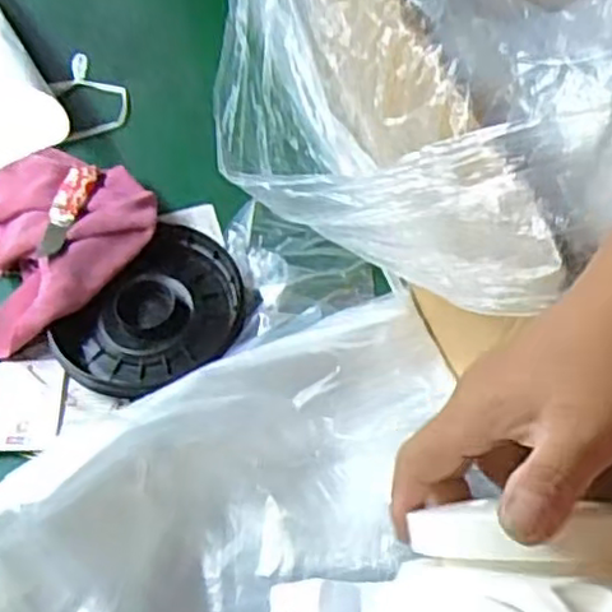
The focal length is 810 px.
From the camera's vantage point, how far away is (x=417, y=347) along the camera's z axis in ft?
1.921

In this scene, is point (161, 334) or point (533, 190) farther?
point (161, 334)

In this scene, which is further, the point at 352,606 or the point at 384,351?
the point at 384,351

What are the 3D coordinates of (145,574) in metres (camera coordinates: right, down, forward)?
(-0.099, 0.165, 0.492)

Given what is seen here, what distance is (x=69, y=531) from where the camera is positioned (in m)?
0.456

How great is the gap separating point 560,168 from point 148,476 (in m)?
0.301

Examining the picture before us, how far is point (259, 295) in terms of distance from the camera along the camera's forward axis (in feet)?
2.029

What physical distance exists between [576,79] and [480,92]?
0.054 m

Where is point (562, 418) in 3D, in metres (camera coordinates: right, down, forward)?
(0.090, 0.040, 0.283)

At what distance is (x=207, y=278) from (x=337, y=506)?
207 mm

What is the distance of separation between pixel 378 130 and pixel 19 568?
35.8 cm

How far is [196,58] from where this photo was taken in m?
0.748

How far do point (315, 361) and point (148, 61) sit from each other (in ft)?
1.244

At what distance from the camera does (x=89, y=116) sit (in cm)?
74.0

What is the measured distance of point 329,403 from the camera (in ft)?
1.821

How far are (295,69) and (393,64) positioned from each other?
0.168 meters

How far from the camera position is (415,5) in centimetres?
52.8

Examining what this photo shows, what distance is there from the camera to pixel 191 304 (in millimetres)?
622

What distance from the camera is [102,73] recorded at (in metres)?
0.756

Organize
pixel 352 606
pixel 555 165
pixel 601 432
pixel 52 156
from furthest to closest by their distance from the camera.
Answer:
1. pixel 52 156
2. pixel 352 606
3. pixel 555 165
4. pixel 601 432

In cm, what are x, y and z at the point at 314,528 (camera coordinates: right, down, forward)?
(0.5, 14.2, 51.3)

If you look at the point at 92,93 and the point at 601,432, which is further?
the point at 92,93

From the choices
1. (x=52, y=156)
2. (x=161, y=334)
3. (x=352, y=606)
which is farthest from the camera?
(x=52, y=156)
